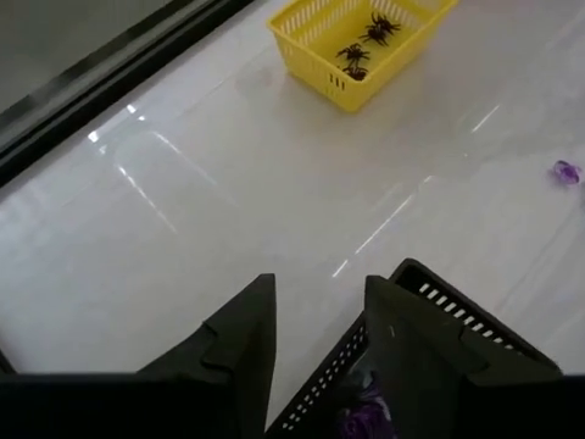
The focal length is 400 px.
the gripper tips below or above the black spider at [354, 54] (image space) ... below
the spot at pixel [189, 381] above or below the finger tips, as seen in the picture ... below
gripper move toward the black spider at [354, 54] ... right: 0.06 m, then up: 0.08 m, then forward: 0.34 m
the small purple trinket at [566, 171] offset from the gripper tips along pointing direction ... 0.24 m
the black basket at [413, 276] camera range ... 0.27 m
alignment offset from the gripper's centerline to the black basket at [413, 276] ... right: 0.08 m, then down: 0.07 m
